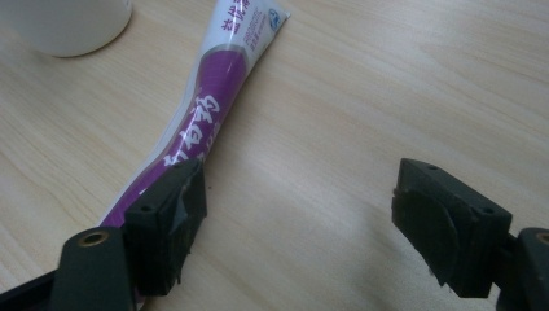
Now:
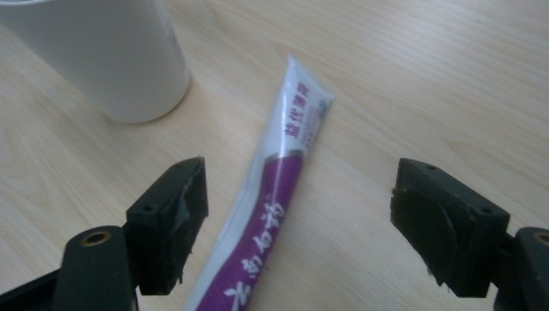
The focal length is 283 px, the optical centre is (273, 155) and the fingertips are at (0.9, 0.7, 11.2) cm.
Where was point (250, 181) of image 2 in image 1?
[187, 90]
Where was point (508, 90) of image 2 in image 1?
out of view
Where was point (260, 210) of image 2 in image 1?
[191, 106]
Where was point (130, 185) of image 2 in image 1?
[59, 118]
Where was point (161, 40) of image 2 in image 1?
out of view
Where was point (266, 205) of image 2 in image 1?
[196, 99]
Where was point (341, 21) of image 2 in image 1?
out of view
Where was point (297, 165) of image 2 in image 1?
[239, 63]
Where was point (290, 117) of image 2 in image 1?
[229, 13]
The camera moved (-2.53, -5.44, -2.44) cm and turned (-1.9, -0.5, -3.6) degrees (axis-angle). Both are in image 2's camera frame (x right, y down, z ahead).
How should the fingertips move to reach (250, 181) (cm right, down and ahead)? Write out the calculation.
In image 1: (187, 90)
Lens distortion: small
Corrected for the turn = (187, 90) rotated by (1.9, 0.5, 3.6) degrees = (194, 75)
Disparity in y = 75 - 181 = -106 px
Pixels from centre = 75 - 155 = -80 px
Depth = (focal length * move down - pixels from centre * move ahead) / disparity = (283 * (-5.44) - (-80) * (-2.44)) / (-106) = (-1539.52 - 195.2) / (-106) = -1734.72 / (-106) = 16.4 cm
Right of the camera = (x - centre x) * depth / focal length = (250 - 273) * 16.4 / 283 = -1.3 cm
Down from the camera = (y - centre y) * depth / focal length = (181 - 155) * 16.4 / 283 = 1.5 cm
From the fingertips = (right, down, depth) - fingertips = (-1.3, 1.5, 16.4) - (0.9, 0.7, 11.2) = (-2.2, 0.8, 5.2) cm
Is that point where the fingertips would close? no
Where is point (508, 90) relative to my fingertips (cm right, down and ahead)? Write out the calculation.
In image 1: out of view, so can't triangulate
Depth ≈ 19.8 cm
Right of the camera ≈ 16.6 cm
Down from the camera ≈ -4.6 cm
From the fingertips = (right, down, depth) - fingertips = (16.6, -4.6, 19.8) - (0.9, 0.7, 11.2) = (15.7, -5.3, 8.6) cm
Is that point where the fingertips would close? no
